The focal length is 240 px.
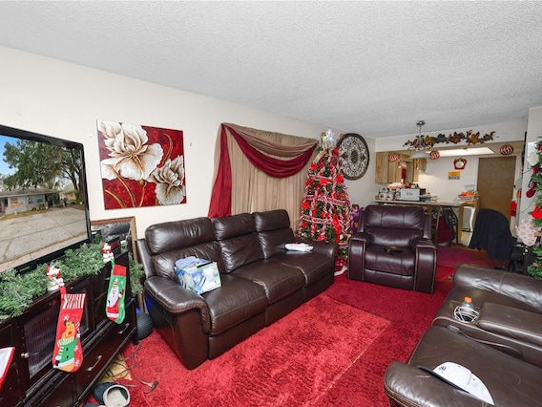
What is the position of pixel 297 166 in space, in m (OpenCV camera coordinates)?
(0.43, -0.62, 4.12)

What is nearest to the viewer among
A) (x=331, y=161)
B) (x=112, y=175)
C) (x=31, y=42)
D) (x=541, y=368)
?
(x=541, y=368)

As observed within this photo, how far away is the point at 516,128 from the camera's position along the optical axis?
4212 mm

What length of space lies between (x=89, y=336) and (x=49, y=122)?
169 centimetres

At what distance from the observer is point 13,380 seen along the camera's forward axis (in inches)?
41.5

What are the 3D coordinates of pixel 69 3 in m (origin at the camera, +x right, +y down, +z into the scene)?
(-1.11, -1.10, 1.32)

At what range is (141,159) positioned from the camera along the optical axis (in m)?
2.48

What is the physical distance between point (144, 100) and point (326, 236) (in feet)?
10.1

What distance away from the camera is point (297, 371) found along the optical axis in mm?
1831

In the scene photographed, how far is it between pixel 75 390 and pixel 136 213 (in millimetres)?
1512

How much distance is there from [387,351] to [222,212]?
222 centimetres

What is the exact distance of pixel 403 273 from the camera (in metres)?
3.16

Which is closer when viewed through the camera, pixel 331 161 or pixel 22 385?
pixel 22 385

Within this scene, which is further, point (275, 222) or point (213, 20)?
point (275, 222)

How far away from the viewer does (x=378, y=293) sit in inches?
121

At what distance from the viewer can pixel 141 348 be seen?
2112mm

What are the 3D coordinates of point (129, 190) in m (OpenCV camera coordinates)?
(-1.42, -0.13, 2.42)

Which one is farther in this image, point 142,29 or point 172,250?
point 172,250

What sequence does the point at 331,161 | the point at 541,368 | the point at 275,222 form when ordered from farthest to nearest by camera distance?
1. the point at 331,161
2. the point at 275,222
3. the point at 541,368

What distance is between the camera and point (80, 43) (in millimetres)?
1723

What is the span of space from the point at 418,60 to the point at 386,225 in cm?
237

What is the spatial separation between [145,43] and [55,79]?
89cm

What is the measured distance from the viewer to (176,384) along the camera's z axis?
1.72 metres
